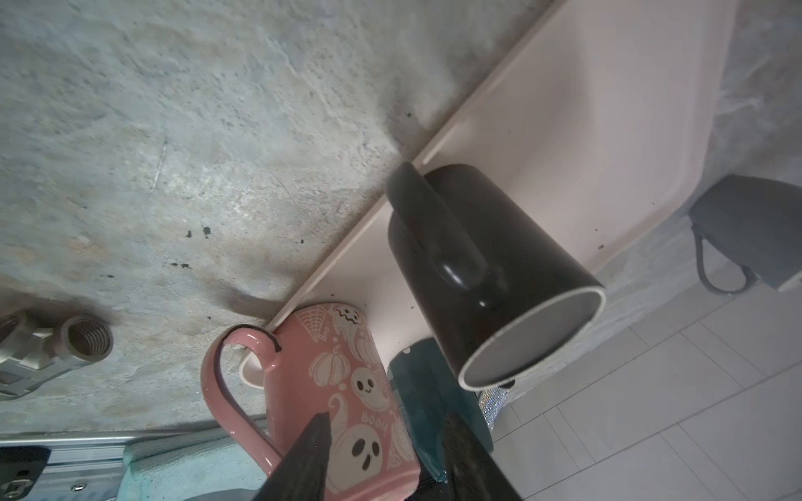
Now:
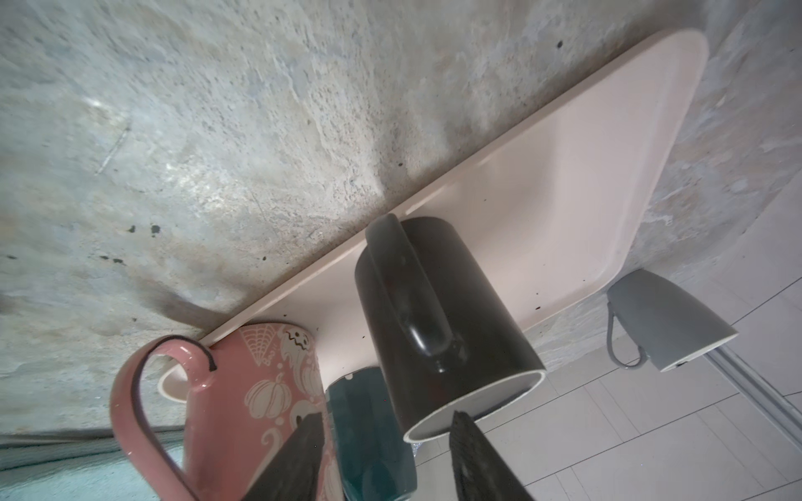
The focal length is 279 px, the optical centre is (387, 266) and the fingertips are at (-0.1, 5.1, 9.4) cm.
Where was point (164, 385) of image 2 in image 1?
[244, 373]
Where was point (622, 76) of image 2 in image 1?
out of view
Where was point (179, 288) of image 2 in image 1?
[237, 283]
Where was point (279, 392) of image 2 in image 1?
[338, 362]
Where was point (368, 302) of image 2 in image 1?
[403, 261]
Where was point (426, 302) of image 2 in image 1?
[455, 238]
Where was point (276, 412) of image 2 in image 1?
[338, 379]
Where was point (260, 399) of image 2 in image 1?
[322, 369]
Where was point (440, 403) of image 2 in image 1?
[487, 335]
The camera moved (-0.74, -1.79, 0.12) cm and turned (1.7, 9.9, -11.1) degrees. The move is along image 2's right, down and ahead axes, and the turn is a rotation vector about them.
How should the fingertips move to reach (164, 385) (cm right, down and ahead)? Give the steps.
Match in image 1: (244, 373)
Lens distortion: small
Without the rotation = (244, 373) rotated by (-1.7, -9.9, 11.1) degrees = (152, 358)
Parallax in y = 358 - 385 = -27 px
Pixels from centre = 358 - 266 = 92 px
Depth = (focal length × move down - pixels from centre × move ahead) / parallax = (279 × (-1.79) - 92 × 0.12) / (-27) = (-499.41 - 11.04) / (-27) = -510.45 / (-27) = 18.9 cm
Right of the camera ≈ -15.1 cm
Down from the camera ≈ 7.5 cm
Offset = (right, down, depth) - fingertips = (-15.1, 7.5, 18.9) - (-0.1, 5.1, 9.4) = (-15.0, 2.4, 9.5) cm
If I closed now, would that point be between the fingertips? no
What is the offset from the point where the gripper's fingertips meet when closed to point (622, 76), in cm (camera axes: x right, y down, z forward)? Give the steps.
Match in image 1: out of view, so can't triangulate
Estimated depth ≈ 14.6 cm
Right of the camera ≈ 12.3 cm
Down from the camera ≈ -9.3 cm
Offset = (right, down, depth) - fingertips = (12.3, -9.3, 14.6) - (-0.1, 5.1, 9.4) = (12.4, -14.4, 5.2) cm
If I closed now, would that point be between the fingertips? no
